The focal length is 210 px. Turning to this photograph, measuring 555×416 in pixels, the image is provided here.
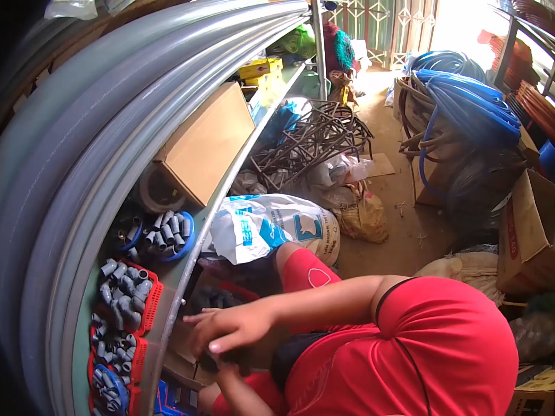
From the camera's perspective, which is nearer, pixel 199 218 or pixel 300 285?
pixel 300 285

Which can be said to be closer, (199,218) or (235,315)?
(235,315)

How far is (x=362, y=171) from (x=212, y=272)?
1043mm

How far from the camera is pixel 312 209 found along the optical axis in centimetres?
104.1

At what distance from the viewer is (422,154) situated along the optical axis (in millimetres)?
760

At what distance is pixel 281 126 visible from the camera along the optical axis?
4.257 ft

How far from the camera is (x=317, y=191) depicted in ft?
4.225

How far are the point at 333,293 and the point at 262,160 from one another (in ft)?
3.386

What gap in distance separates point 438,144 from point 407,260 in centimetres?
75.5

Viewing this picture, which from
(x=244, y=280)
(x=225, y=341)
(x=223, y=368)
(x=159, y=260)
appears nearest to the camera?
(x=225, y=341)

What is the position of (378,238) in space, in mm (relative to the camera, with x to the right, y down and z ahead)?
(600, 182, 1167)

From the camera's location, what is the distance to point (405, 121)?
94.7 centimetres

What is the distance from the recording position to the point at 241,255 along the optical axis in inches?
26.71

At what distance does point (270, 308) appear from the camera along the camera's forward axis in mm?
321

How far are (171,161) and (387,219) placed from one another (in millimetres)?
1246

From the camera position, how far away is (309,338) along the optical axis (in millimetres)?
459

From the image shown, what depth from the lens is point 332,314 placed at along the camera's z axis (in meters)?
0.326

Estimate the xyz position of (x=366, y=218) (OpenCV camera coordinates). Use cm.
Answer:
(51.5, 6.2, 117.1)

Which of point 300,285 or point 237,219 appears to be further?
point 237,219

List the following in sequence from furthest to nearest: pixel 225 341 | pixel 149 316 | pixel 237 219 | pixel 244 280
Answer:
pixel 244 280, pixel 237 219, pixel 149 316, pixel 225 341

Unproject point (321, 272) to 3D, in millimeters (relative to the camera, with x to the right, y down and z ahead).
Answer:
(127, 189, 596)

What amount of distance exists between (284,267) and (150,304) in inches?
17.56

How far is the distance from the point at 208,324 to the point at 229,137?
26.39 inches
